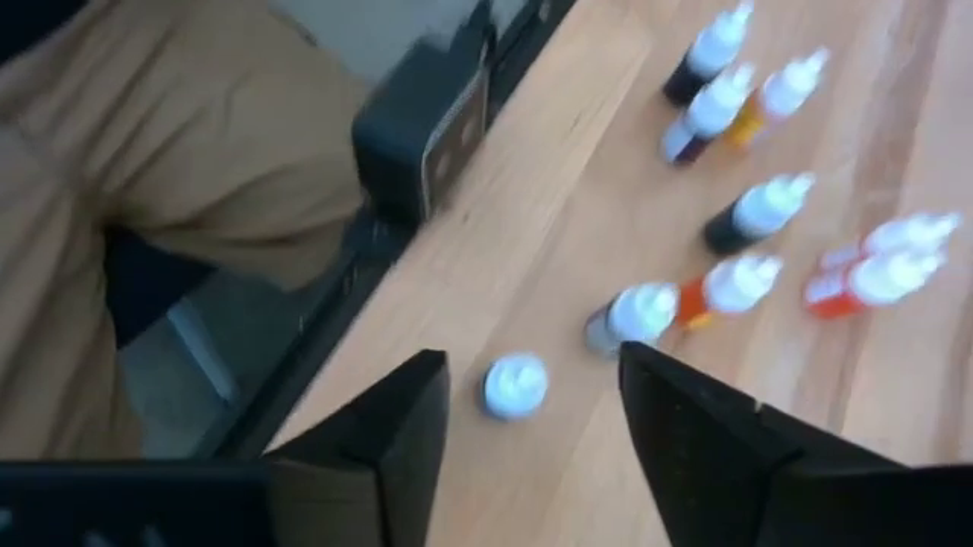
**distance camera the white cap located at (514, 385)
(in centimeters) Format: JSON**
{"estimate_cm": 14.0}

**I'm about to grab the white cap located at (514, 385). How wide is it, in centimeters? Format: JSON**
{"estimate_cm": 1.9}

